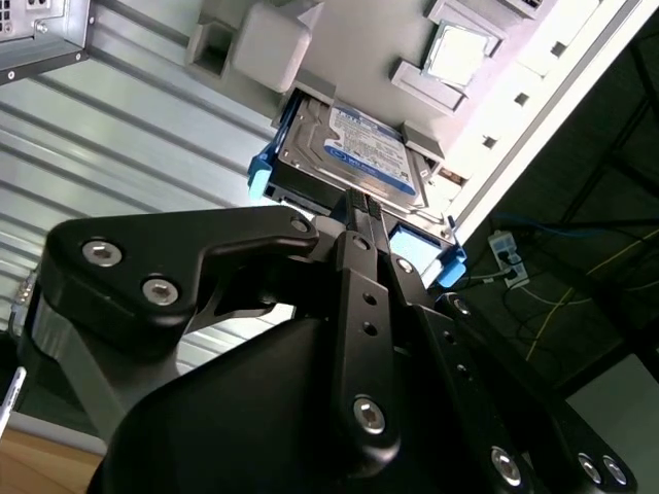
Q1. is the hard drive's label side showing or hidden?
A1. showing

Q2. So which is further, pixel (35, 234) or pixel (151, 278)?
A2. pixel (35, 234)

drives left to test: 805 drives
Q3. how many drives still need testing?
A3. 805 drives

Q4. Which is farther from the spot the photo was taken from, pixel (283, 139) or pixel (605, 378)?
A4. pixel (605, 378)

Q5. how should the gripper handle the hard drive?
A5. hold it gently by its sides and avoid knocking or dropping it.

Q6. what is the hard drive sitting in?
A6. it's sitting in a holder with blue parts on its sides.

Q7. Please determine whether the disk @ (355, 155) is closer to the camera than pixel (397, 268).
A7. No

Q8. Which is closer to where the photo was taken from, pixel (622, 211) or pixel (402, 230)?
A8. pixel (402, 230)

